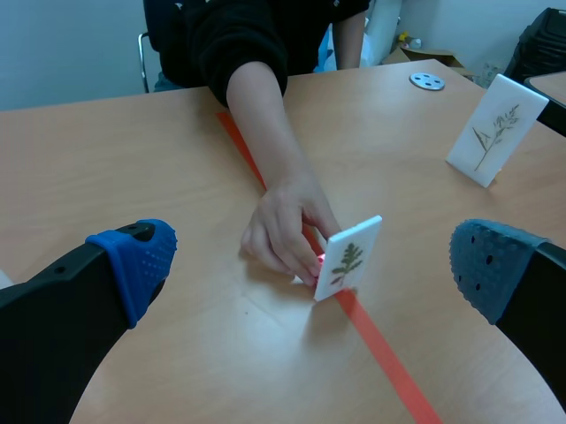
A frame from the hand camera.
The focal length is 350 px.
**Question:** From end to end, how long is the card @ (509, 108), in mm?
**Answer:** It comes to about 144 millimetres.

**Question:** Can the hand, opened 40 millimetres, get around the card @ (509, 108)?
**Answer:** no

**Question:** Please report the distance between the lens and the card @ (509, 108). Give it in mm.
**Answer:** Depth: 457 millimetres.

